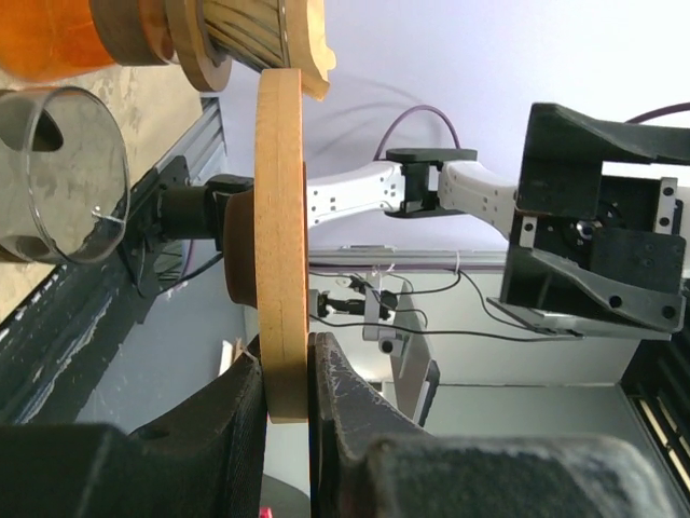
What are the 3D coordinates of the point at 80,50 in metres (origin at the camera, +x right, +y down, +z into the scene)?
(-0.173, -0.136, 0.292)

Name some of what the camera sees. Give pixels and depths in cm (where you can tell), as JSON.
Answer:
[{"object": "orange stand", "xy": [31, 38], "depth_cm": 28.5}, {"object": "glass cup", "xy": [42, 173]}]

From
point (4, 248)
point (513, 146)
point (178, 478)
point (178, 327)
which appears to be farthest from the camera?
point (513, 146)

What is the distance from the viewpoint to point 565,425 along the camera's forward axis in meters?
3.160

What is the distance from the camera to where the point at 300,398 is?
118 mm

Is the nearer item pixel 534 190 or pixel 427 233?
pixel 534 190

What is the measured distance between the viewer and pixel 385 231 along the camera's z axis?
2.833 ft

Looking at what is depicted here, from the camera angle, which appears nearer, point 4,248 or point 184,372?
point 4,248

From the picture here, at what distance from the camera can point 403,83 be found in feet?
2.369

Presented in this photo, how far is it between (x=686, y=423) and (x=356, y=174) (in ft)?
10.675

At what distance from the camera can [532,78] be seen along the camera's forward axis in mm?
709

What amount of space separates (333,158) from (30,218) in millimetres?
663

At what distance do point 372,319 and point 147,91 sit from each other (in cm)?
59.9

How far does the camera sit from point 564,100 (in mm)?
727

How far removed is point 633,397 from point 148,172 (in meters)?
3.763

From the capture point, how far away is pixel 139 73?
0.494 m

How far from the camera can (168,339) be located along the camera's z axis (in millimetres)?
560

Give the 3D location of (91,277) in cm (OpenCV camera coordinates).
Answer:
(-22.6, 1.7, 40.0)
